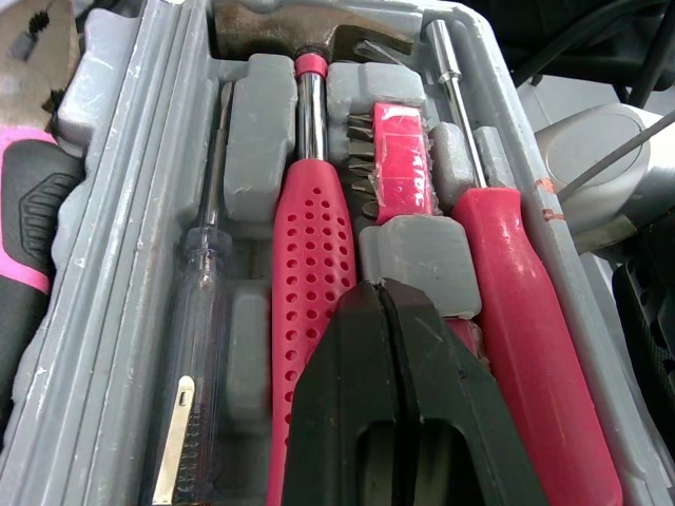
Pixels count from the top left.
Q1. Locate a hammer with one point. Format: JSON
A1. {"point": [310, 244]}

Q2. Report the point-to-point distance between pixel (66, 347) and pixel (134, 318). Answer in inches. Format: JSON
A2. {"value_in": 0.5}

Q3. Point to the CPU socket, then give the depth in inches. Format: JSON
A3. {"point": null, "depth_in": null}

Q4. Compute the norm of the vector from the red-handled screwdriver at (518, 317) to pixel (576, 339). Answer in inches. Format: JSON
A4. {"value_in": 0.7}

